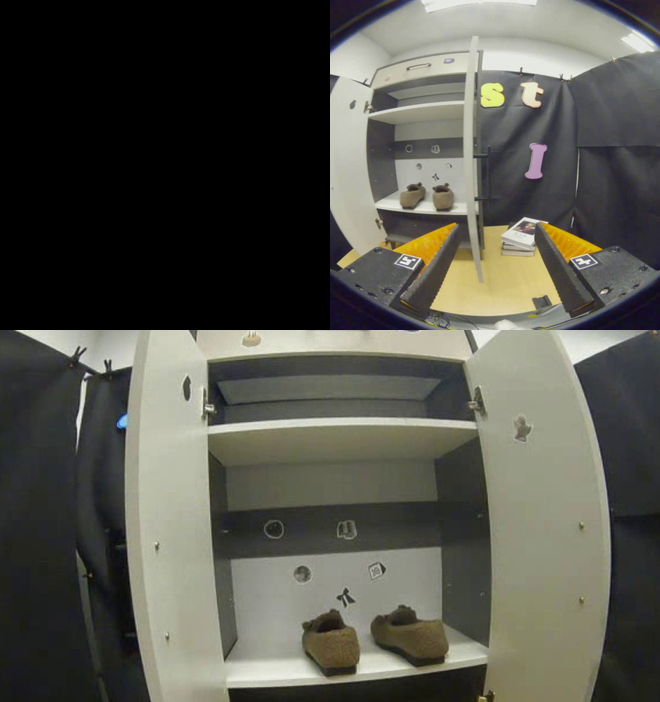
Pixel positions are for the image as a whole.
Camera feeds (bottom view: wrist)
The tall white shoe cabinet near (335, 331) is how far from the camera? About 24 inches.
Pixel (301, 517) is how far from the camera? About 33 inches.
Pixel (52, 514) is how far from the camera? About 38 inches.
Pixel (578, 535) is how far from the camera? About 15 inches.
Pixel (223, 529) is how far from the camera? About 29 inches.
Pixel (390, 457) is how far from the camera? About 33 inches.
